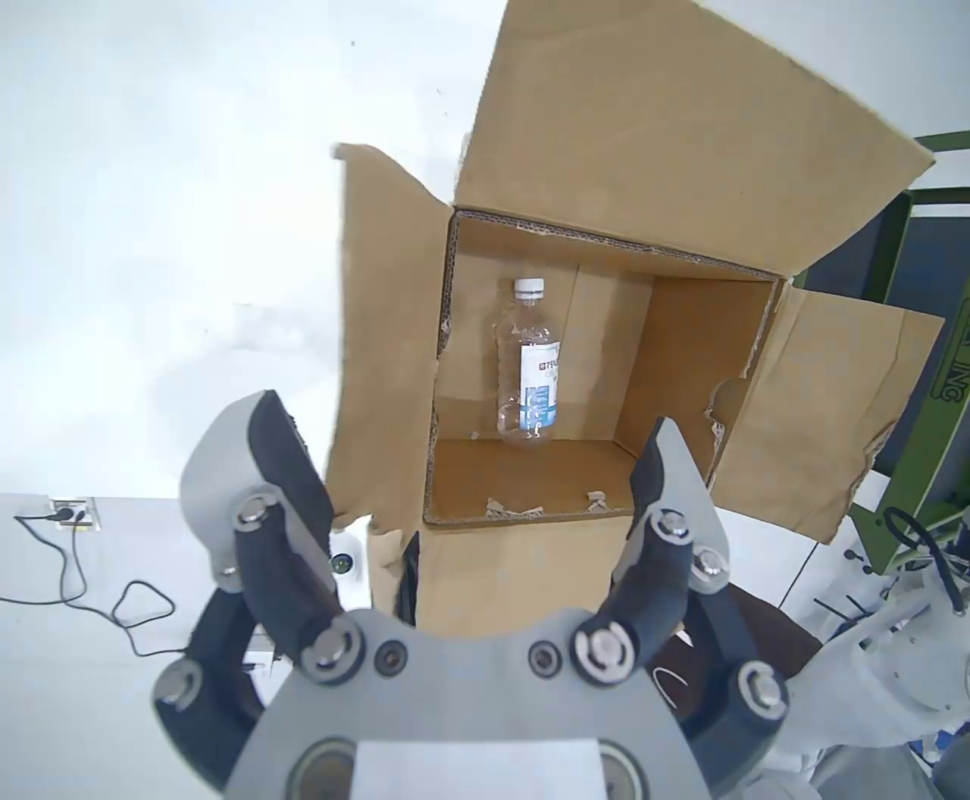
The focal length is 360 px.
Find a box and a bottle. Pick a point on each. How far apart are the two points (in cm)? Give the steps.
Box: pixel (652, 162), depth: about 19.8 cm
Bottle: pixel (527, 340), depth: about 37.4 cm
Difference across the image: about 8.5 cm
Depth difference = 37.4 - 19.8 = 17.6 cm
Total distance = sqrt(difference across the image^2 + depth difference^2) = sqrt(8.5^2 + 17.6^2) = 19.5 cm
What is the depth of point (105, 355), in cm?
32.1
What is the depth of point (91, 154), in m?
0.268
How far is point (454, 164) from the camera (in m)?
0.348
